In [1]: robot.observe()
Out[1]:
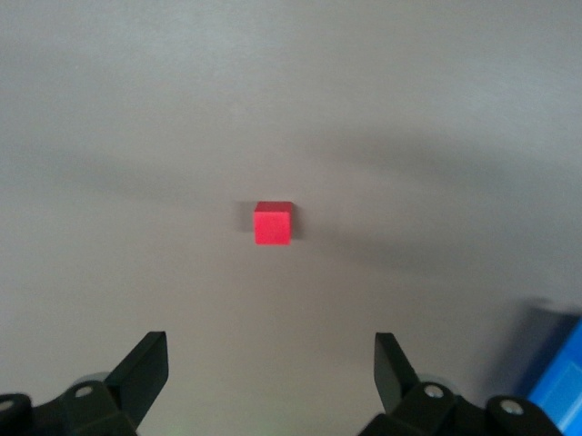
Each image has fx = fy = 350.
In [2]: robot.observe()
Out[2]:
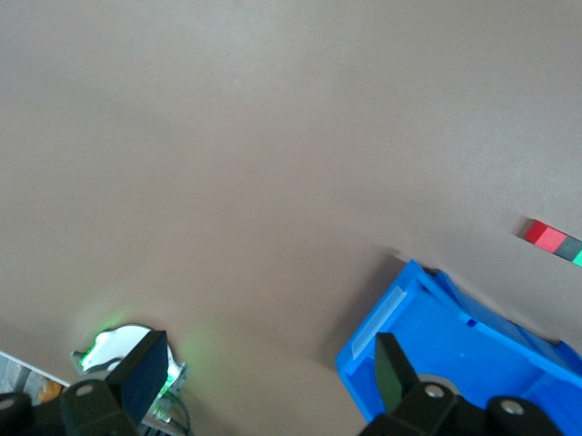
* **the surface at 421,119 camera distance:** 554 mm
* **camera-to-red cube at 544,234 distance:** 564 mm
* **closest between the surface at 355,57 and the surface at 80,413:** the surface at 80,413
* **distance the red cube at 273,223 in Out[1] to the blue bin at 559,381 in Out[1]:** 344 mm
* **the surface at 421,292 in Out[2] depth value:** 628 mm
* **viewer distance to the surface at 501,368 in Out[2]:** 654 mm
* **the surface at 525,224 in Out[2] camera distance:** 581 mm
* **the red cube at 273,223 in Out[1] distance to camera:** 337 mm
